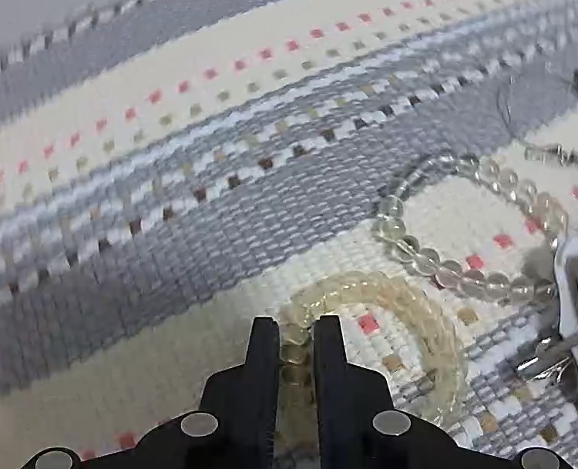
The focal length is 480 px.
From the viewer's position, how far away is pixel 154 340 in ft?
0.450

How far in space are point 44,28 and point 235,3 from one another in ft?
0.341

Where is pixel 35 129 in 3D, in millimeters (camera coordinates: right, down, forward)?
(-113, -45, 187)

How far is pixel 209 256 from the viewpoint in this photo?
15.1cm

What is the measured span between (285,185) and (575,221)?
0.102m

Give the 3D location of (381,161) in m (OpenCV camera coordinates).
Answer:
(0.032, -0.026, 0.164)

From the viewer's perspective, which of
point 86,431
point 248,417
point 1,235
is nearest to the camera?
point 248,417

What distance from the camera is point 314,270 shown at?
14.4 cm

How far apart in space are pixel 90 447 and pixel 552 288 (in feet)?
0.479

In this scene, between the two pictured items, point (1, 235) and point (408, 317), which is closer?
point (408, 317)

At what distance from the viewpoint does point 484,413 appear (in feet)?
0.375

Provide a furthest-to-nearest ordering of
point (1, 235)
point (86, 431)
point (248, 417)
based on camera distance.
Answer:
point (1, 235) > point (86, 431) > point (248, 417)

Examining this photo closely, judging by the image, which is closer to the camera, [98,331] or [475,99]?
[98,331]

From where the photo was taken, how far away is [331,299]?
139 millimetres

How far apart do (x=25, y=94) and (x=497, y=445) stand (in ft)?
0.773

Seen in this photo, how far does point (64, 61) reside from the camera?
0.664ft

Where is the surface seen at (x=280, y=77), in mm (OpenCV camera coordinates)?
(-4, -65, 190)

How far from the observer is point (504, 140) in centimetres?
16.3

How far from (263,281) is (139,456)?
3.06 inches

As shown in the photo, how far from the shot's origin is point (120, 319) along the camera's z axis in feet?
0.465

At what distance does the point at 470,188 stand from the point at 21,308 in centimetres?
16.1

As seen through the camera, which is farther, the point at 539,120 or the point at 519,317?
the point at 539,120

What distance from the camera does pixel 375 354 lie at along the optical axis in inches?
5.05
